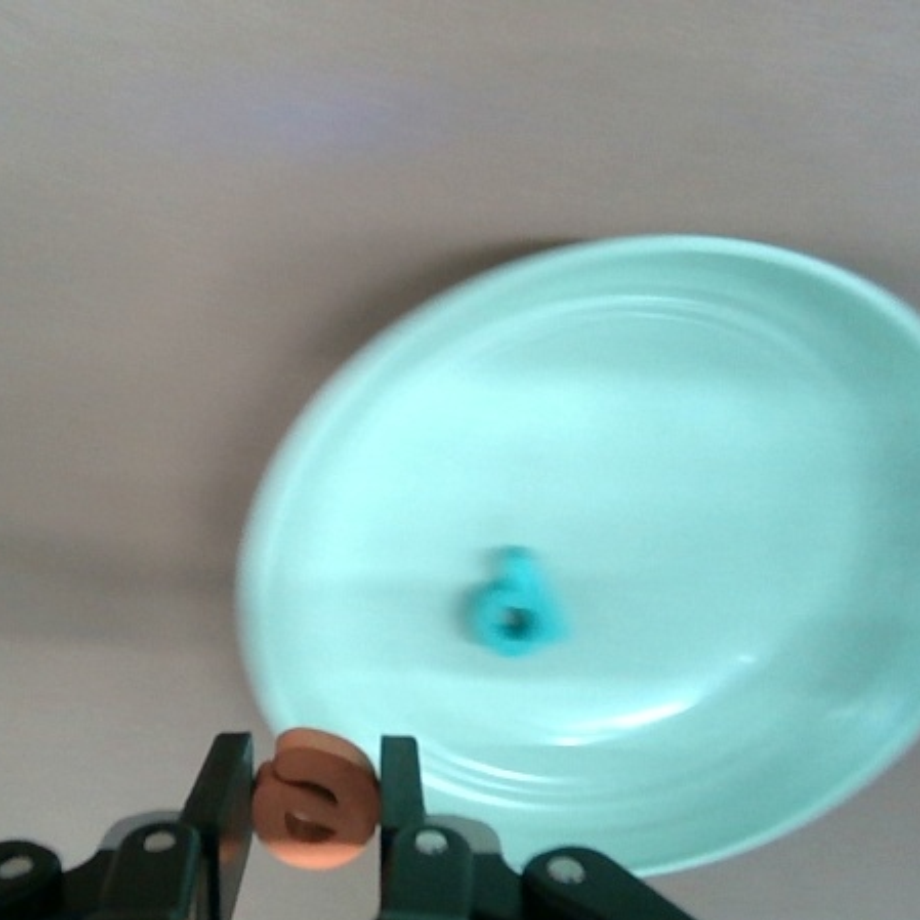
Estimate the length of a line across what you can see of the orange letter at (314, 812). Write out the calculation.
Real size ~ 2.8 cm
Edge pixels: (303, 868), (330, 733)
Size in the image = sqrt((330 - 303)**2 + (868 - 733)**2) = 138 px
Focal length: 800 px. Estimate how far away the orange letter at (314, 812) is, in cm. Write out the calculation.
Distance = focal length * real size / size in the image = 800 * 2.8 / 138 = 16.2 cm
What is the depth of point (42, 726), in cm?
26.3
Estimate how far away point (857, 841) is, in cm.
28.1
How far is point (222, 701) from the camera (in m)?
0.258
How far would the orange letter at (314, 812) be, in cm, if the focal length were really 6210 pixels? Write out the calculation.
Distance = focal length * real size / size in the image = 6210 * 2.8 / 138 = 126.0 cm
